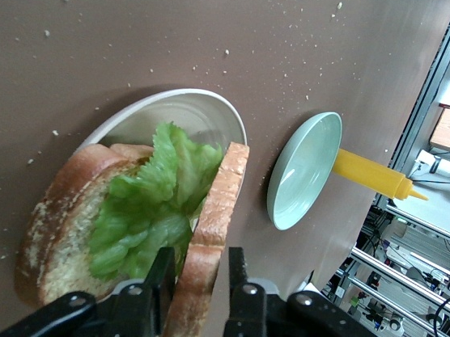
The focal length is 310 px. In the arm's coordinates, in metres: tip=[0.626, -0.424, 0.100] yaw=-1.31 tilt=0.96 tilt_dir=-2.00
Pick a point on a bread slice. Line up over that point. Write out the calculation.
Bread slice: pixel (194, 288)
Spot straight below the gripper: (136, 211)
Error right in the picture ≈ -0.018 m (measured in the arm's xy plane; from this camera angle, the point appears right of the landing spot)
Error up in the picture ≈ 0.015 m (measured in the arm's xy plane; from this camera angle, the point appears below the landing spot)
Picture right, in the arm's axes = (cos(yaw), sin(yaw)) = (cos(-1.31), sin(-1.31)) = (0.258, -0.966)
Picture up, in the arm's axes = (-sin(yaw), cos(yaw)) = (0.966, 0.258)
Move = error right · picture right + error up · picture up = -0.018 · (0.258, -0.966) + 0.015 · (0.966, 0.258) = (0.010, 0.021) m
Target = tip + move = (0.626, -0.424) + (0.010, 0.021) = (0.636, -0.403) m
Length of the move = √(0.010² + 0.021²) = 0.023 m
Lined up before the move (within 0.02 m)? 0.023 ≥ 0.02, so no
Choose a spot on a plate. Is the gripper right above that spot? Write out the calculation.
Plate: pixel (305, 161)
Spot straight below the gripper: (136, 211)
Error right in the picture ≈ 0.330 m
Error up in the picture ≈ -0.184 m (measured in the arm's xy plane; from this camera angle, the point appears above the landing spot)
Picture right, in the arm's axes = (cos(yaw), sin(yaw)) = (cos(-1.31), sin(-1.31)) = (0.258, -0.966)
Picture up, in the arm's axes = (-sin(yaw), cos(yaw)) = (0.966, 0.258)
Move = error right · picture right + error up · picture up = 0.330 · (0.258, -0.966) + (-0.184) · (0.966, 0.258) = (-0.093, -0.366) m
Target = tip + move = (0.626, -0.424) + (-0.093, -0.366) = (0.533, -0.790) m
Length of the move = √((-0.093)² + (-0.366)²) = 0.378 m
Lined up (within 0.02 m)? 0.378 ≥ 0.02, so no
